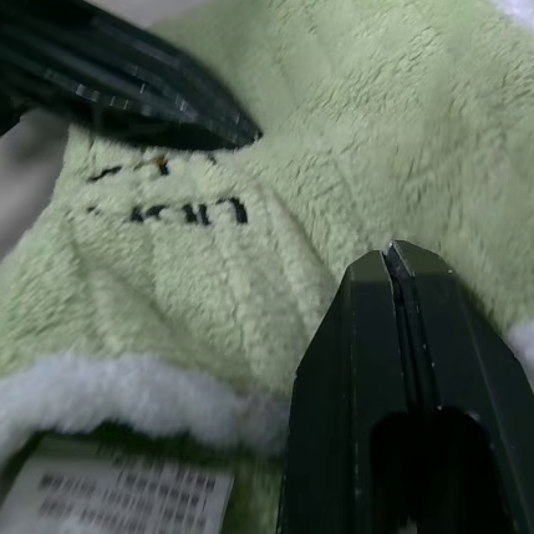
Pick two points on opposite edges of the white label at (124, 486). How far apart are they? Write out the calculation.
Actual span ≈ 2.7 cm
Edges: (14, 486), (230, 486)
Span in the image = 230 - 14 = 216 px
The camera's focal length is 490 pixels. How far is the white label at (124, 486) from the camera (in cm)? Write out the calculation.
Distance from the camera = focal length · actual span / span in the image = 490 · 2.7 / 216 = 6.1 cm
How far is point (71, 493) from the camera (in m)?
0.063
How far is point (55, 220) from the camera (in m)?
0.089
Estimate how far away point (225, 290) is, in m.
0.084
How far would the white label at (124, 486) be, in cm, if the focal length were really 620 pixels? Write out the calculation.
Distance from the camera = focal length · actual span / span in the image = 620 · 2.7 / 216 = 7.8 cm
